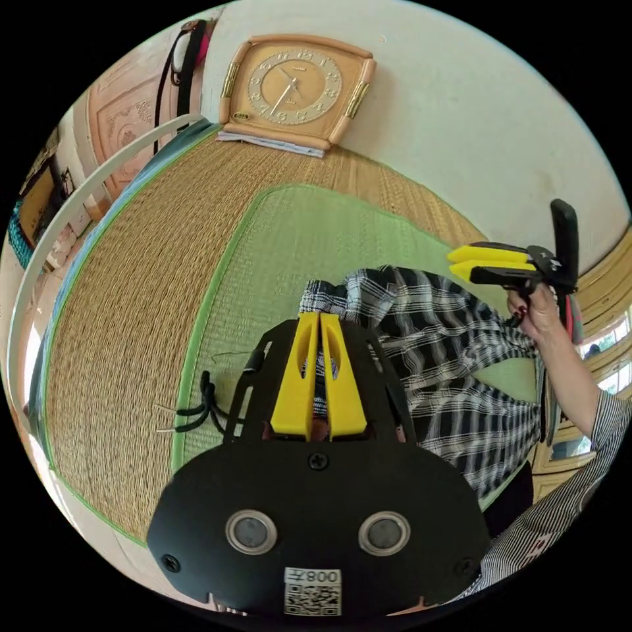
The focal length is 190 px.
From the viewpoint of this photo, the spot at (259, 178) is 13.6 in away.
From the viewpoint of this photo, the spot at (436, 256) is 16.9 in away.
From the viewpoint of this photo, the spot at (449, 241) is 19.5 in away.
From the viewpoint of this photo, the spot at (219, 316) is 9.0 in away.
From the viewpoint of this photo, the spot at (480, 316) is 16.0 in away.
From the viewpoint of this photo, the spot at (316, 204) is 14.1 in away.
